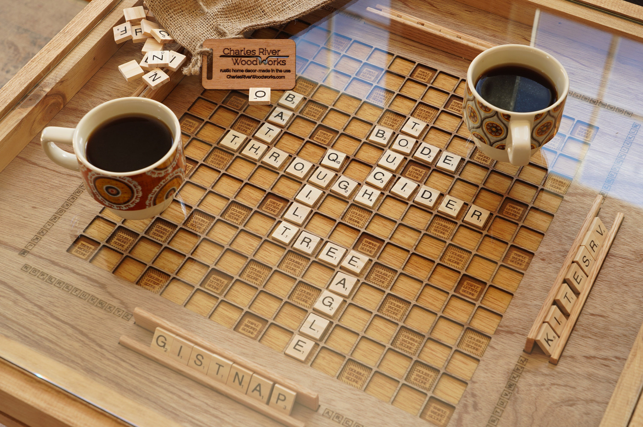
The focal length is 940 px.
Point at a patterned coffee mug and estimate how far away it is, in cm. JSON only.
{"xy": [123, 185], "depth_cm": 74.4}
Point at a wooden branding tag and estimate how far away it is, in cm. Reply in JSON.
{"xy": [249, 63], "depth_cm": 90.0}
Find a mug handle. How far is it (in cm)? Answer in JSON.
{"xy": [519, 142], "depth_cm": 75.2}
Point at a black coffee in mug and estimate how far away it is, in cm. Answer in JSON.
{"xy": [129, 143], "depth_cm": 77.2}
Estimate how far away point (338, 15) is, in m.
0.939
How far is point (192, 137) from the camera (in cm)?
86.7
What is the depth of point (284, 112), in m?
0.882
